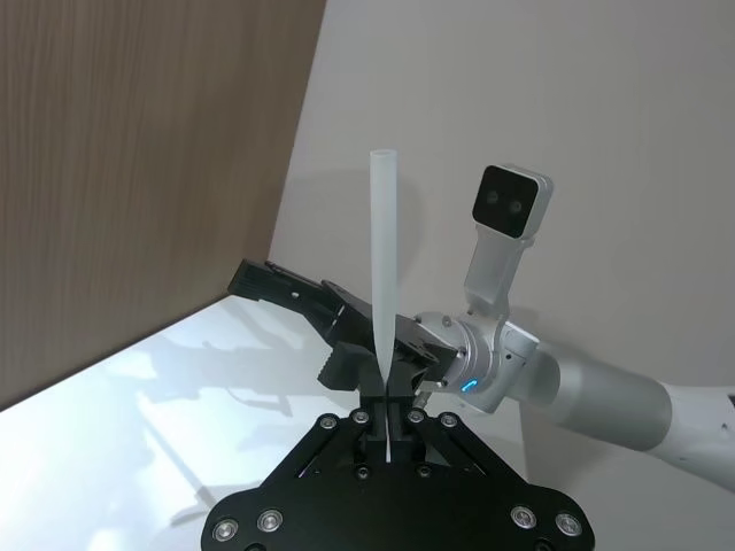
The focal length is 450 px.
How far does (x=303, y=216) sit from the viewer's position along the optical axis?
2.704ft

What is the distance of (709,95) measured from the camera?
0.606 m

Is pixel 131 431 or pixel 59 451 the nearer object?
pixel 59 451

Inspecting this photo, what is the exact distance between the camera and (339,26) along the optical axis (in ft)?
2.346

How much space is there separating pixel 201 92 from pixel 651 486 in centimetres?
95.0

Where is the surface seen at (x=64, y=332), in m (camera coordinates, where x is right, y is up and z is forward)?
(-0.300, -0.054, 0.445)

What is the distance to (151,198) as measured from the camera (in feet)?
1.615

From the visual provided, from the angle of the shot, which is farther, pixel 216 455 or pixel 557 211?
pixel 557 211

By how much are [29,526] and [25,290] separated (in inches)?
7.33

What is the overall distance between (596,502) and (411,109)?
78.3 centimetres

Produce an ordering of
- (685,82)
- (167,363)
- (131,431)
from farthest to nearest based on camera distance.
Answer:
(685,82) > (167,363) > (131,431)

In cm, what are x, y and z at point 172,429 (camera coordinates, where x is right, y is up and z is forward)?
(-19.2, -15.1, 44.5)

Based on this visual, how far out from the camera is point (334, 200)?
800mm

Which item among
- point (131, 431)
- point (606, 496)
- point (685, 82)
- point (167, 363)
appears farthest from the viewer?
point (606, 496)

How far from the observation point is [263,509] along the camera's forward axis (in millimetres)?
121

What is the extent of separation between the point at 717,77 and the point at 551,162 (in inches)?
8.86

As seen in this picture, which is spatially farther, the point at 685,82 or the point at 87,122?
the point at 685,82

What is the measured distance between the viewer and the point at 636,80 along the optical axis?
624 millimetres

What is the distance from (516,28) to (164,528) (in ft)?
2.409

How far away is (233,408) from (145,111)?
323 millimetres

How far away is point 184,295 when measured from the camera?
24.81 inches

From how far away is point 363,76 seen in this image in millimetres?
727

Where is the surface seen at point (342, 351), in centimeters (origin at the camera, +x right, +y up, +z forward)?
(-1.0, -3.0, 18.6)
